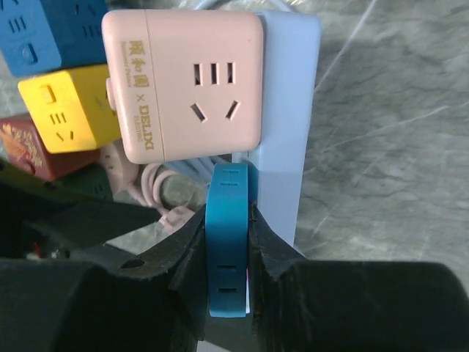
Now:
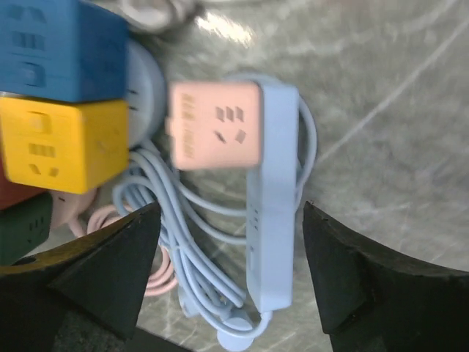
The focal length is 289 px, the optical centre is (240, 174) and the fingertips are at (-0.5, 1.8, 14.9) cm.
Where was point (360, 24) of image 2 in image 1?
out of view
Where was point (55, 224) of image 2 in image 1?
[115, 191]
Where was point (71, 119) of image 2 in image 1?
[64, 83]
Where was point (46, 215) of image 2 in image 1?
[104, 184]
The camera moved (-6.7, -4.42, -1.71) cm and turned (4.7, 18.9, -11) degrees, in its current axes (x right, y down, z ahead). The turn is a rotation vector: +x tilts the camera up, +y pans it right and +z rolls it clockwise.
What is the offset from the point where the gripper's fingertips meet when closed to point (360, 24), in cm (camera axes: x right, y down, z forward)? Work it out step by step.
In image 1: out of view, so can't triangulate
Depth by eye ≈ 21.5 cm
Right of the camera ≈ 9.1 cm
Down from the camera ≈ -11.3 cm
From the fingertips = (right, down, depth) - fingertips = (9.1, -11.3, 21.5) - (-0.5, 1.8, 14.9) = (9.6, -13.1, 6.6) cm
Between the fingers? no
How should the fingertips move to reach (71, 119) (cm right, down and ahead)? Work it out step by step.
In image 1: (64, 83)
Lens distortion: small
With the camera's turn undone = (64, 83) rotated by (-4.7, -18.9, 11) degrees = (-68, 34)
Shift in x = -68 - 71 = -139 px
Pixels from centre = -68 - 240 = -308 px
Depth = (focal length · move right - pixels from centre · move ahead) / shift = (289 · (-6.7) - (-308) · (-1.71)) / (-139) = (-1936.3 - 526.68) / (-139) = -2462.98 / (-139) = 17.7 cm
Right of the camera = (x - centre x) · depth / focal length = (71 - 240) · 17.7 / 289 = -10.4 cm
Down from the camera = (y - centre y) · depth / focal length = (119 - 174) · 17.7 / 289 = -3.4 cm
From the fingertips = (right, down, depth) - fingertips = (-10.4, -3.4, 17.7) - (-0.5, 1.8, 14.9) = (-9.9, -5.2, 2.8) cm
Between the fingers? no
